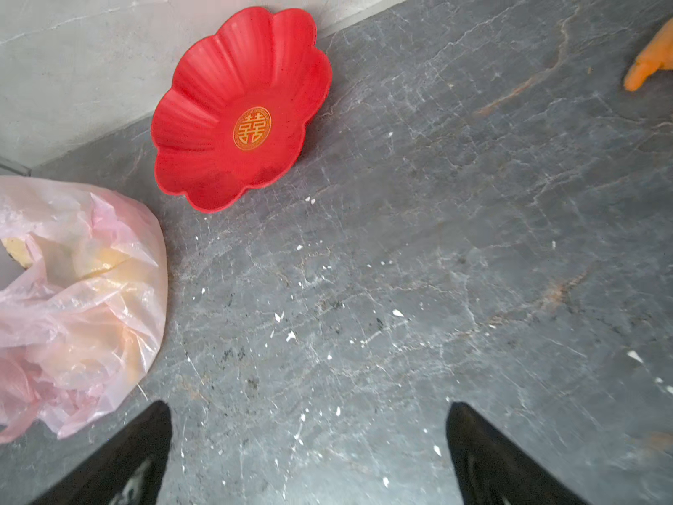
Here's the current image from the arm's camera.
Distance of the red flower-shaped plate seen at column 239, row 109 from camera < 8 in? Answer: no
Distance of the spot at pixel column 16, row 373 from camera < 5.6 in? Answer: no
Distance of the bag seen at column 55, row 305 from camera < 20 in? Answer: yes
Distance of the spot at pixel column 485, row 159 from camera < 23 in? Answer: yes
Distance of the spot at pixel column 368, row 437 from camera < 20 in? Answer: yes
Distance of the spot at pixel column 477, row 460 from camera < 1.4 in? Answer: no
